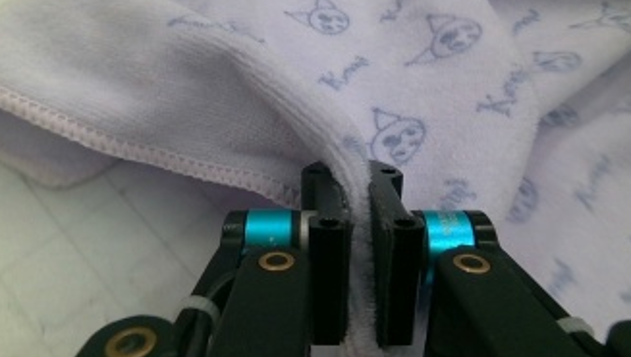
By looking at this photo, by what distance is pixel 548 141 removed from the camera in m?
0.174

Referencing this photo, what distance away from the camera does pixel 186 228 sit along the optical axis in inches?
5.19

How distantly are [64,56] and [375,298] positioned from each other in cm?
9.9

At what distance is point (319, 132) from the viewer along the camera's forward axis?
0.323ft

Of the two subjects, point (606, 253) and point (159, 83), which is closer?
point (159, 83)

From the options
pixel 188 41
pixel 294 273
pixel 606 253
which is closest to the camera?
pixel 294 273

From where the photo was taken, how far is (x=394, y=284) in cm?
8.0

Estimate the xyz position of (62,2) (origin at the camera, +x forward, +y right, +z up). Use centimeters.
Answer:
(11.3, -7.0, 4.9)

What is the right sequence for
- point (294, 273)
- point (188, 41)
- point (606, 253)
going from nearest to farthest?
point (294, 273)
point (188, 41)
point (606, 253)

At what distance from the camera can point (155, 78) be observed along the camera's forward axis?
0.104m

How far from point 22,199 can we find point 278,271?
10.4 centimetres

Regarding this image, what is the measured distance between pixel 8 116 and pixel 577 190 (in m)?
0.193

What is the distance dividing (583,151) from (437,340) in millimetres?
138

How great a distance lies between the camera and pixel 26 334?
0.359 feet

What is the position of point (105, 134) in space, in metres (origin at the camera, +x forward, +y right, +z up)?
(0.099, -0.050, 0.011)

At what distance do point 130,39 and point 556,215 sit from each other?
0.500 ft

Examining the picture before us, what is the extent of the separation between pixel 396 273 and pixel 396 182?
0.084 feet

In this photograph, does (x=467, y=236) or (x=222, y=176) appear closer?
(x=467, y=236)

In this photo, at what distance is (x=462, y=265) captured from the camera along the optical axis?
7.2cm

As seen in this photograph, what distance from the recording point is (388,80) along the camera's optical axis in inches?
6.29

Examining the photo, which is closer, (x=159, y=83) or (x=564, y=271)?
(x=159, y=83)

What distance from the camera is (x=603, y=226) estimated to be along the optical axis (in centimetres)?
15.5

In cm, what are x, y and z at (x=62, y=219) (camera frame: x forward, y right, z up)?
(12.7, -7.8, -1.2)
